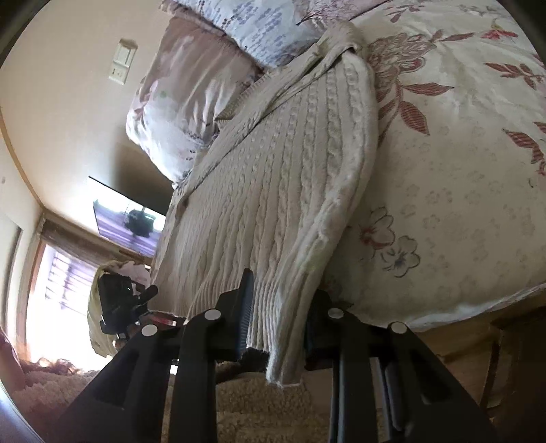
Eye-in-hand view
The surface at (344, 311) lies at roughly 0.081 m from the camera.
The surface at (392, 115) and the surface at (178, 129) sit about 0.559 m from each other.
The segment joining the surface at (423, 162) and the surface at (98, 175) has a length of 1.338 m.
